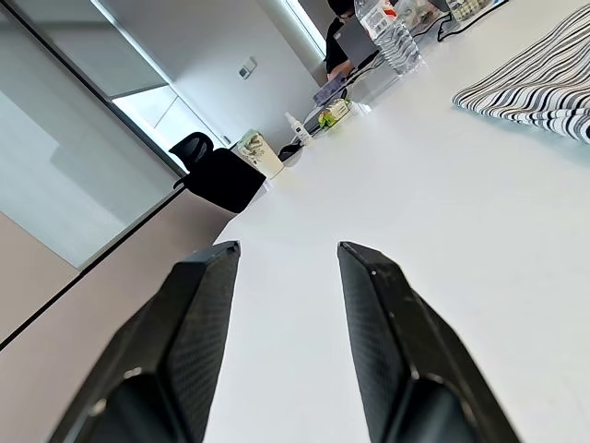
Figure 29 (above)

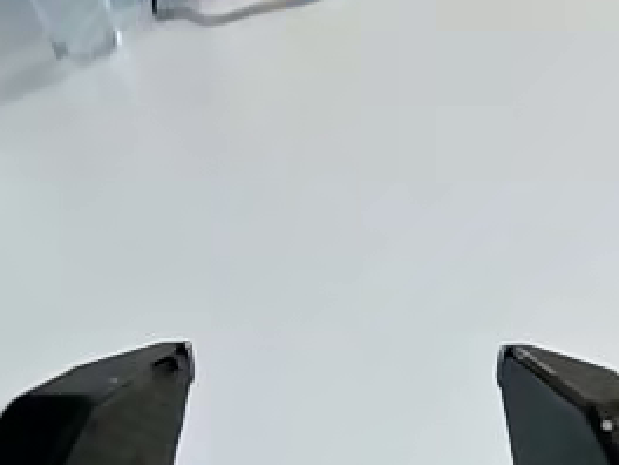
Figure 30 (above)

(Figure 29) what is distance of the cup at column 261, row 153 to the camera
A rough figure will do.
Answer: 882 mm
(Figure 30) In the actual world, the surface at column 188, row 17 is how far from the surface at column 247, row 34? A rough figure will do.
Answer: 98 mm
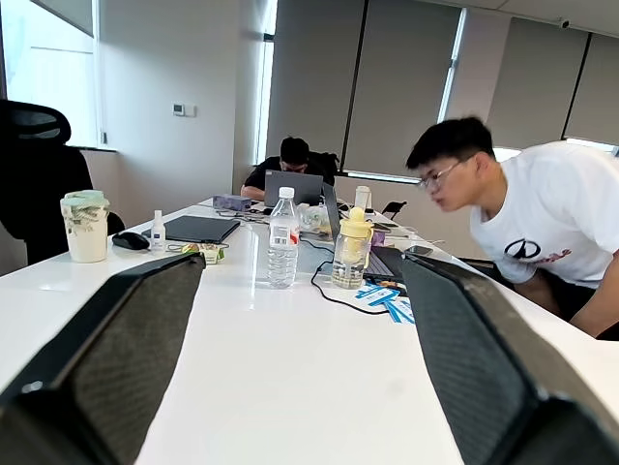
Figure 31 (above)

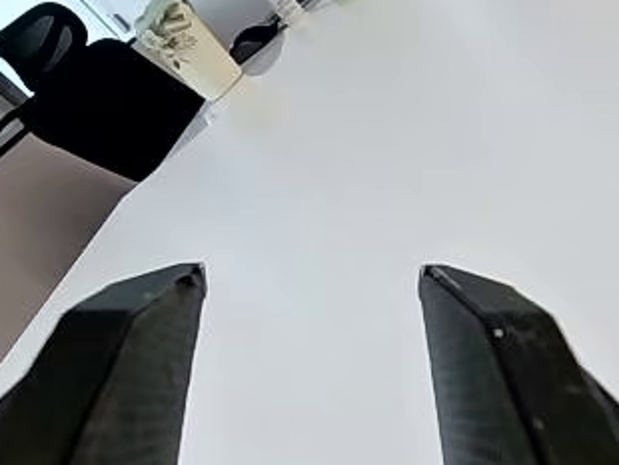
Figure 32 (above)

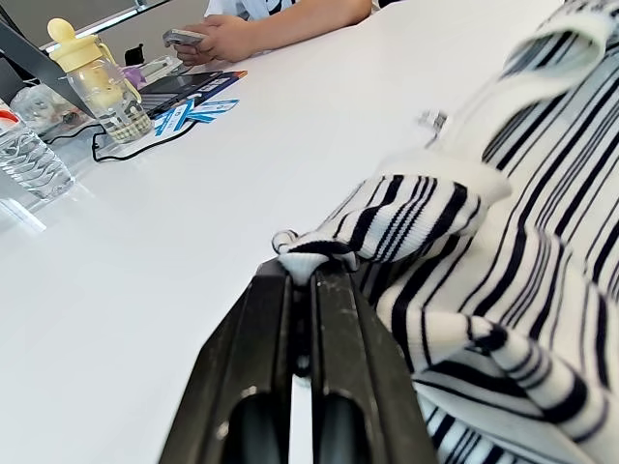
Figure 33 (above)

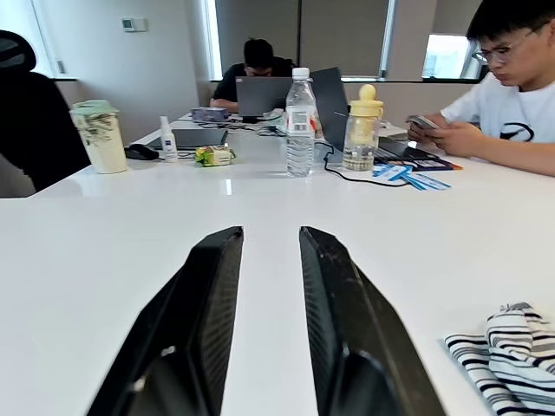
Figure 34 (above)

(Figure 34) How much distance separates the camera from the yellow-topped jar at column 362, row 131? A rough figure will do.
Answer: 642 mm
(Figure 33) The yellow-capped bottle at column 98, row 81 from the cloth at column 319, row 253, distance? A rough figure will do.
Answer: 602 mm
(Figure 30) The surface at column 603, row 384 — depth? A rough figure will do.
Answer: 74 mm
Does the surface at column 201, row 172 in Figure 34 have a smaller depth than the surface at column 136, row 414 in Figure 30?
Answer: no
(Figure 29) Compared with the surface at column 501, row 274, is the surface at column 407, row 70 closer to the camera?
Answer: no
